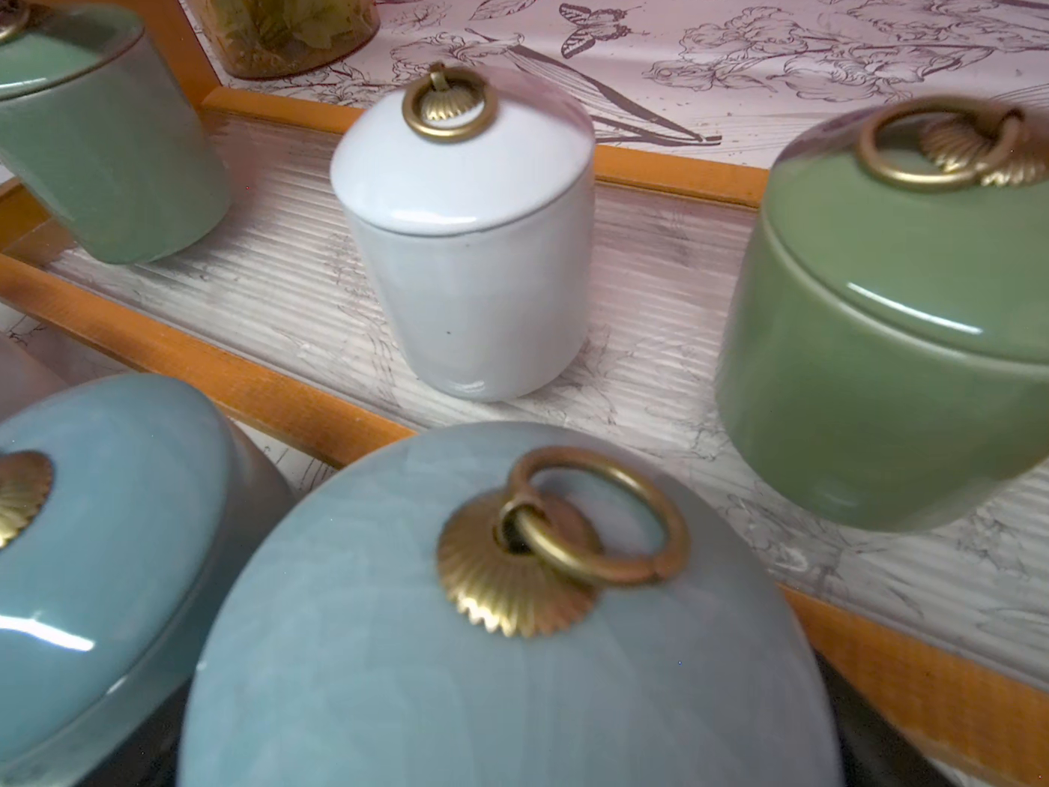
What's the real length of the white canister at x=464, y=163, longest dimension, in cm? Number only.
9.6
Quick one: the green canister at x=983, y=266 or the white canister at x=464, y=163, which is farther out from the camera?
white canister
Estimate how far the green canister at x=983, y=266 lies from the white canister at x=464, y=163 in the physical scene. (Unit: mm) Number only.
104
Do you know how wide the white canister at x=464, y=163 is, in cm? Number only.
6.8
